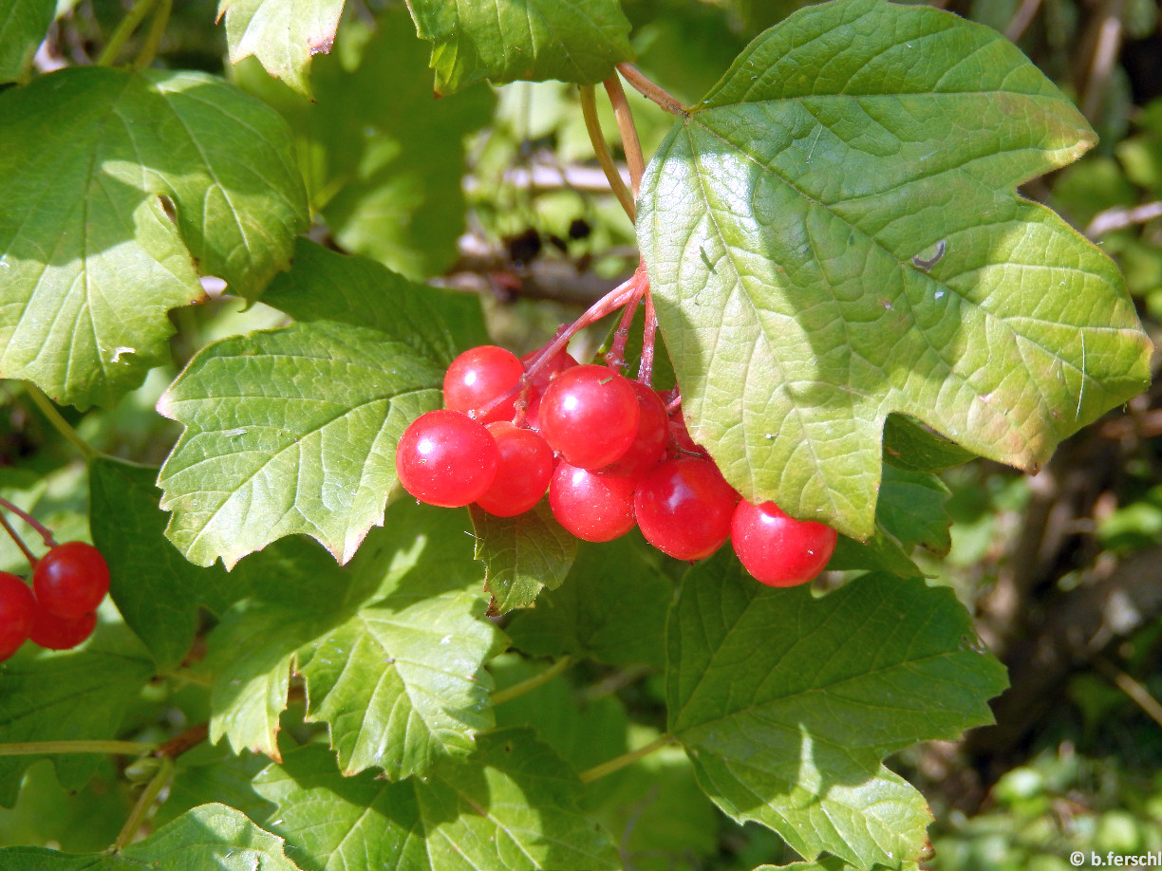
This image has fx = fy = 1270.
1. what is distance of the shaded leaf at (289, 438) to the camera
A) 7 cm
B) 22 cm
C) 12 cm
C) 12 cm
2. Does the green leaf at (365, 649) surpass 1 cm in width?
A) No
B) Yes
B) Yes
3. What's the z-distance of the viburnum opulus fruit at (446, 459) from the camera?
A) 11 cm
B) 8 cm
A) 11 cm
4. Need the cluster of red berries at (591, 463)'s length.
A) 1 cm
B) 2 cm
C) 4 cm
C) 4 cm
